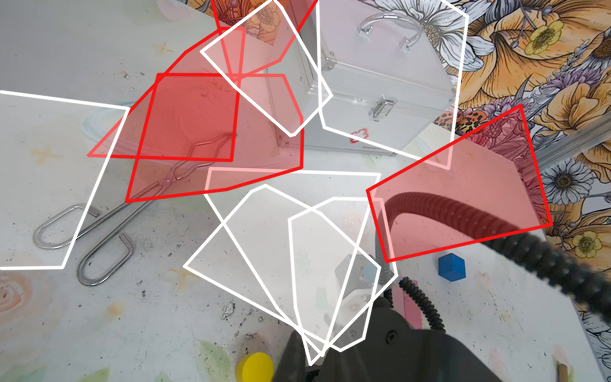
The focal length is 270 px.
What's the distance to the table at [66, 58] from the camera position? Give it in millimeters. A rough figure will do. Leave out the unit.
363

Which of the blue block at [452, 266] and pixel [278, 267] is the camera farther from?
blue block at [452, 266]

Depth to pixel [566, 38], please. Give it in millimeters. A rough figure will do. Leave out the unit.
502

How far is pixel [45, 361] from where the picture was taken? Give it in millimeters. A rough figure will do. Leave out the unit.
237

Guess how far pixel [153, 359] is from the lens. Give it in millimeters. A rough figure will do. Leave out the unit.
264

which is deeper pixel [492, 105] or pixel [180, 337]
pixel [492, 105]

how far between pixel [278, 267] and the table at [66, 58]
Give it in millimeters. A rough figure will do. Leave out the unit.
361

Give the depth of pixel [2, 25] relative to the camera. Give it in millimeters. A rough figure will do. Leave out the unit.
349

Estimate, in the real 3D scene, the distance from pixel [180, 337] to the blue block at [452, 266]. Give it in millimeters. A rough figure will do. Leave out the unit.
394

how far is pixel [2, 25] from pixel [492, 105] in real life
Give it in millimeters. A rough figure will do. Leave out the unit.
869

